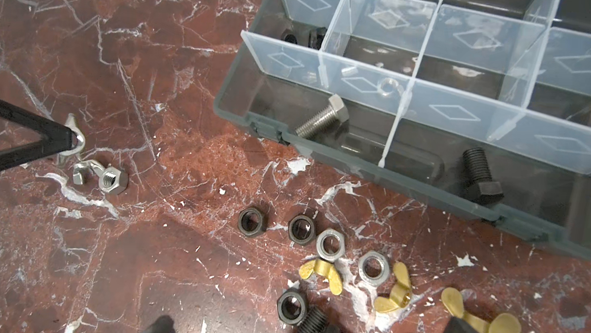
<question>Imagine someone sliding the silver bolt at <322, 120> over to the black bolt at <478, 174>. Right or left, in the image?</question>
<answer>right</answer>
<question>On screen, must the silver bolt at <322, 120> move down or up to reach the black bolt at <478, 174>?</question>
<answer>down</answer>
